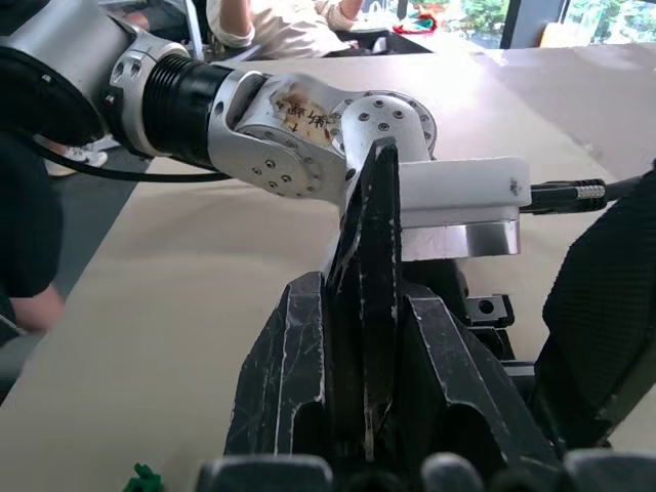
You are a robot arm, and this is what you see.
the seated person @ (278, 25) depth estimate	130 centimetres
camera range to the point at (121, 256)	25 centimetres
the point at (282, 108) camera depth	21 centimetres
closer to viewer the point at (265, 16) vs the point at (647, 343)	the point at (647, 343)
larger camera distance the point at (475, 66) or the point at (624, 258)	the point at (475, 66)
